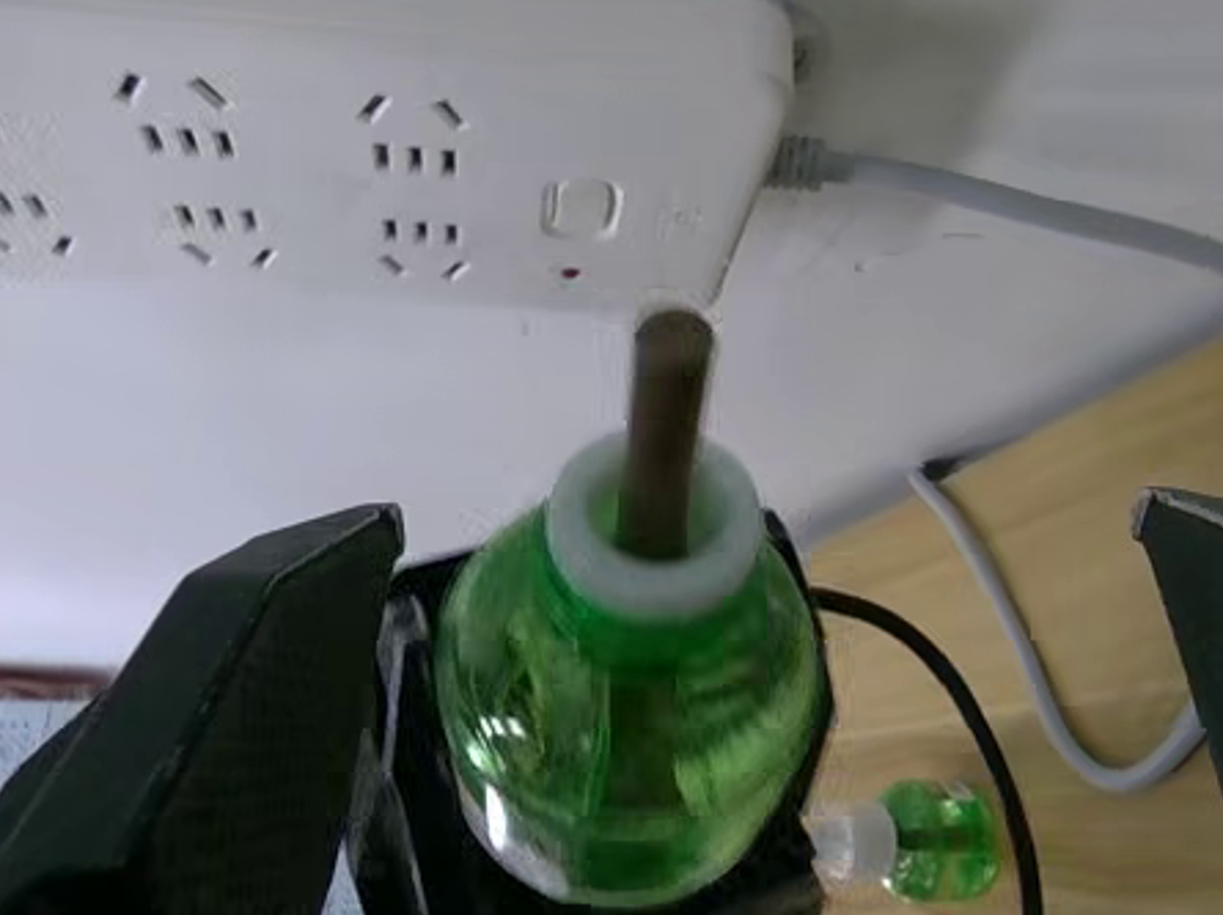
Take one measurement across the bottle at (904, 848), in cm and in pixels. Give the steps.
Physical span ≈ 4.1 cm
Opposite edges: (904, 781), (904, 897)
Apparent span = 897 − 781 = 116 px
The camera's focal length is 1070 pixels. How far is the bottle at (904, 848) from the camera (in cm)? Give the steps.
Depth = focal length × physical span / apparent span = 1070 × 4.1 / 116 = 37.8 cm
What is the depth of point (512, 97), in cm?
20.0
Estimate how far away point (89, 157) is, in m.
0.21
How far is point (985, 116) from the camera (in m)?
0.23
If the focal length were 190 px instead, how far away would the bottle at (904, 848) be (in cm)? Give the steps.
Depth = focal length × physical span / apparent span = 190 × 4.1 / 116 = 6.7 cm
